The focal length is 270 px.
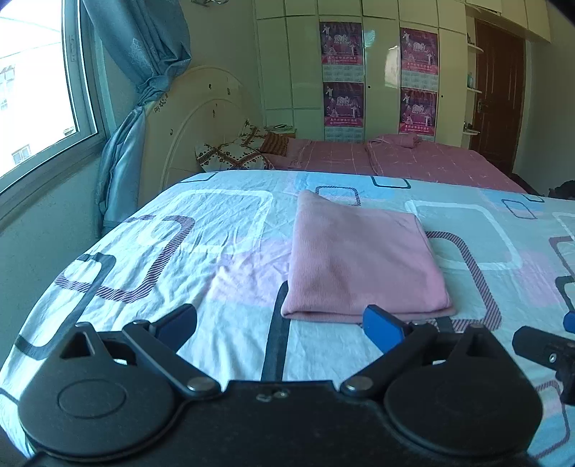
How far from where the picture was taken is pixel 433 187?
67.0cm

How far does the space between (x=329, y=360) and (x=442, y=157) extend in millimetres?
1828

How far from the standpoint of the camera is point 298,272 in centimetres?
36.1

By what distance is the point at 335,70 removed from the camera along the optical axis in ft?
6.88

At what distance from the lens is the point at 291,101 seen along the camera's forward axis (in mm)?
2351

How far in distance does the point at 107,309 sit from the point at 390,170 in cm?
144.6

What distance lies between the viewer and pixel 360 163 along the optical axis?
1.62 m

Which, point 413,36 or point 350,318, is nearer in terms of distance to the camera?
point 350,318

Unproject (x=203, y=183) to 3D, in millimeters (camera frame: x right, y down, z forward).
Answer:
(-222, -172, 723)

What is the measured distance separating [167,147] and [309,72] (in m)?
1.83

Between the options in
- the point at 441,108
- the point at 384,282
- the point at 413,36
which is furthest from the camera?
the point at 441,108

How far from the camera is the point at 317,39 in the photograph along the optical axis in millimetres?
1928

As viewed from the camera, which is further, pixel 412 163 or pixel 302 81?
pixel 302 81

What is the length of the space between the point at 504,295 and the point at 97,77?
1294mm

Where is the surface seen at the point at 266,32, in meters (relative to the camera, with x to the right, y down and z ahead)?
(-0.146, -1.992, 1.933)

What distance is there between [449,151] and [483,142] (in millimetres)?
1618

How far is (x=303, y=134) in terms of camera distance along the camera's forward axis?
99.54 inches

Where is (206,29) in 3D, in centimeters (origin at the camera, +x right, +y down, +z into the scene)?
(-45.5, -129.6, 117.9)

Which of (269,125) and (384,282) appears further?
(269,125)

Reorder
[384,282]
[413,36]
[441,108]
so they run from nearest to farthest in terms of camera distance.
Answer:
[384,282], [413,36], [441,108]

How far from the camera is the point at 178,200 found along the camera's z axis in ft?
2.10

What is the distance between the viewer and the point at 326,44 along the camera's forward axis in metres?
1.95

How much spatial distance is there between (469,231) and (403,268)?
28.2 cm
